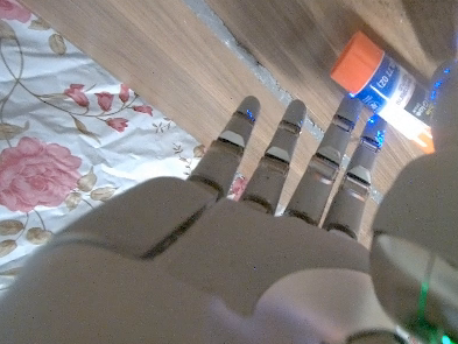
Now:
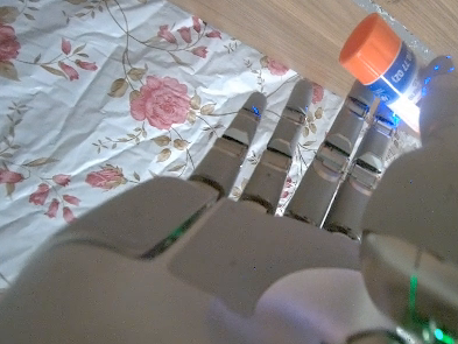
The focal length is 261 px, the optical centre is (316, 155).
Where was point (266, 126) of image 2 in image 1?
hidden
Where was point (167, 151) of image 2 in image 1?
[10, 243]
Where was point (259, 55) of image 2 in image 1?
[194, 142]
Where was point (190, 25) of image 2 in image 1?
[115, 92]
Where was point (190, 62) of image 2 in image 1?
[99, 133]
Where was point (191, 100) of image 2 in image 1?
[82, 179]
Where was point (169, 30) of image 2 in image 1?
[83, 91]
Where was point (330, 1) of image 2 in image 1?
[279, 119]
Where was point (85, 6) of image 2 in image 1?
out of view
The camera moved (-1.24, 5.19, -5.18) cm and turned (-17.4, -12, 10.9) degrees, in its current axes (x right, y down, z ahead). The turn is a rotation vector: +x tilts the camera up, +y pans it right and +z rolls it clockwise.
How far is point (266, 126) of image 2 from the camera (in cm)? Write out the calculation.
In image 1: hidden, so can't triangulate
Estimated depth ≈ 49.3 cm
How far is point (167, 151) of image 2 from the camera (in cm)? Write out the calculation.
In image 1: (10, 243)
Lens distortion: small, but non-square pixels can throw off triangulation
Estimated depth ≈ 42.3 cm
